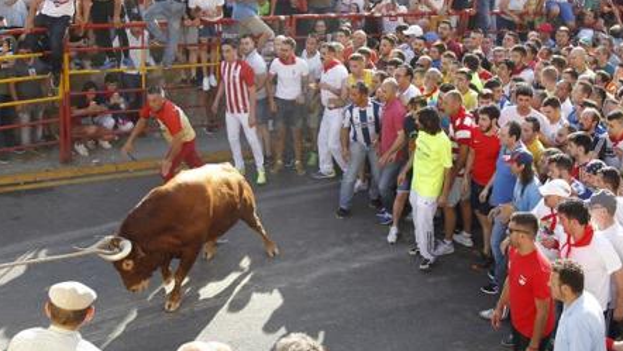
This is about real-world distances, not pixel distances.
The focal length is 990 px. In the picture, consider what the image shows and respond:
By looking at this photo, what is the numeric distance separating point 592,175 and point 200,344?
4926 mm

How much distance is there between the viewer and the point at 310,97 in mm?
13416

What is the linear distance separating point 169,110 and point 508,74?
443cm

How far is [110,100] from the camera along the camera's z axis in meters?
13.7

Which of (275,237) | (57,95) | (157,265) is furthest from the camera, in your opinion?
(57,95)

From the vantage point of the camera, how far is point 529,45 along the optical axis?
1385 centimetres

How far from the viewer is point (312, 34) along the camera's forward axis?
14381 mm

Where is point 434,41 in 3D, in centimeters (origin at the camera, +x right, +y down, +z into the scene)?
(188, -204, 1506)

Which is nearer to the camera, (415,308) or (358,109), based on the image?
(415,308)

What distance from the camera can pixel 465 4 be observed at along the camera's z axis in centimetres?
1699

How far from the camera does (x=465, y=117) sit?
10760mm

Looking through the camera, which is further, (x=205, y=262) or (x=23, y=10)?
(x=23, y=10)

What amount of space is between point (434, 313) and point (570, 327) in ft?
10.3

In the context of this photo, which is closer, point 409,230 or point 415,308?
point 415,308

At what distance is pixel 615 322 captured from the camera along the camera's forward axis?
8.33 meters

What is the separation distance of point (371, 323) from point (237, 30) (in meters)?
6.43

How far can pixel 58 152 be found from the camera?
44.5ft

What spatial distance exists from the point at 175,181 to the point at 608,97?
5313 mm

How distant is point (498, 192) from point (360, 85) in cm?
267

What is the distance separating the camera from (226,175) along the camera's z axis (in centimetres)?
1034

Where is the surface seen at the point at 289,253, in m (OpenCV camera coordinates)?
(-0.24, 0.85, 10.94)

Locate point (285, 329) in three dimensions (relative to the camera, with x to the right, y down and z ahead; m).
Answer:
(-0.24, 1.42, 9.28)

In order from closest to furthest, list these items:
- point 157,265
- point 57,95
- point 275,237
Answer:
1. point 157,265
2. point 275,237
3. point 57,95
